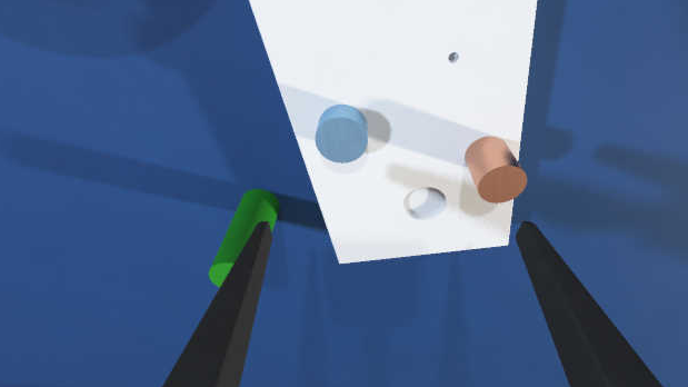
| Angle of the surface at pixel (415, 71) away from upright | 90° |
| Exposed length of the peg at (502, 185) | 0.023 m |
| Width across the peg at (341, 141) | 0.022 m |
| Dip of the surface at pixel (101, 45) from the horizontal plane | 0° |
